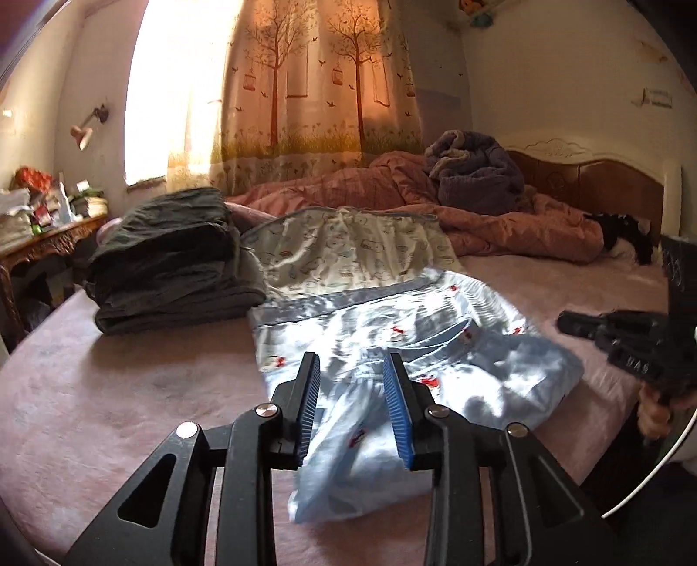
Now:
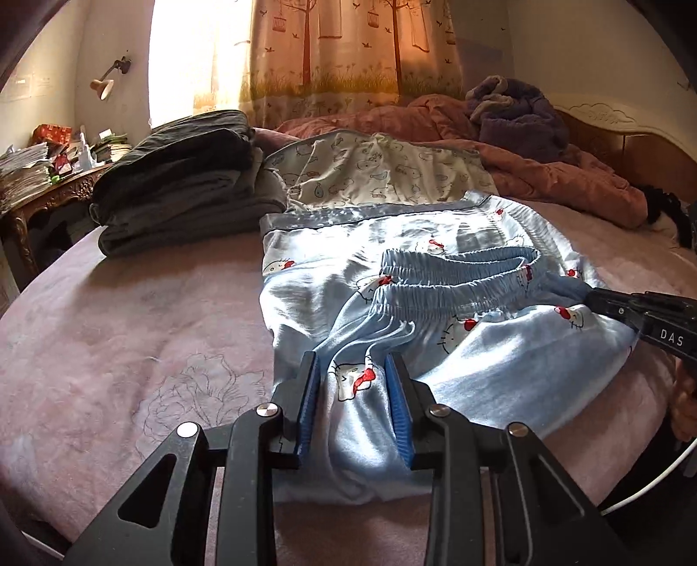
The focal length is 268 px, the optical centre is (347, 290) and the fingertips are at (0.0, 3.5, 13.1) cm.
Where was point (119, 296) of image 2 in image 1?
[132, 380]
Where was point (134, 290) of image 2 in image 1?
[144, 375]
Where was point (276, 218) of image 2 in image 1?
[262, 313]
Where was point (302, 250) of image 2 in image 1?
[289, 344]
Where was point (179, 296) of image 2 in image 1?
[190, 385]
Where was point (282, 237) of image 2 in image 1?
[270, 332]
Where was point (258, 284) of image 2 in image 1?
[257, 377]
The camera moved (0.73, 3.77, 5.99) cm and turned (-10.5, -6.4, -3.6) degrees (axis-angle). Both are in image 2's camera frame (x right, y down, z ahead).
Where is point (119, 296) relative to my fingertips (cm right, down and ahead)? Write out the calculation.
Match in image 1: (132, 380)
Lens distortion: significant, but it mostly cancels in the depth
Corrected for the turn = (132, 380) rotated by (10.5, 6.4, 3.6) degrees = (181, 312)
Shift in x = 181 − 119 = 62 px
Pixels from centre = 181 − 347 = -166 px
Depth = (focal length × move right − pixels from centre × move ahead) ÷ shift = (268 × 0.73 − (-166) × 5.99) ÷ 62 = (195.64 − (-994.34)) ÷ 62 = 1189.98 ÷ 62 = 19.2 cm
Right of the camera ≈ -22.3 cm
Down from the camera ≈ 0.6 cm
Offset = (right, down, depth) − fingertips = (-22.3, 0.6, 19.2) − (0.0, 3.5, 13.1) = (-22.3, -2.9, 6.1) cm
Is that point where the fingertips would close? no
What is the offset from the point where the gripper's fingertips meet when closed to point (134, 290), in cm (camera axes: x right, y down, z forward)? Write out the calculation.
Match in image 1: (144, 375)
Lens distortion: significant, but it mostly cancels in the depth
Corrected for the turn = (144, 375) rotated by (10.5, 6.4, 3.6) degrees = (191, 309)
Shift in x = 191 − 134 = 57 px
Pixels from centre = 191 − 347 = -156 px
Depth = (focal length × move right − pixels from centre × move ahead) ÷ shift = (268 × 0.73 − (-156) × 5.99) ÷ 57 = (195.64 − (-934.44)) ÷ 57 = 1130.08 ÷ 57 = 19.8 cm
Right of the camera ≈ -20.5 cm
Down from the camera ≈ 0.0 cm
Offset = (right, down, depth) − fingertips = (-20.5, 0.0, 19.8) − (0.0, 3.5, 13.1) = (-20.5, -3.5, 6.7) cm
Is that point where the fingertips would close? no
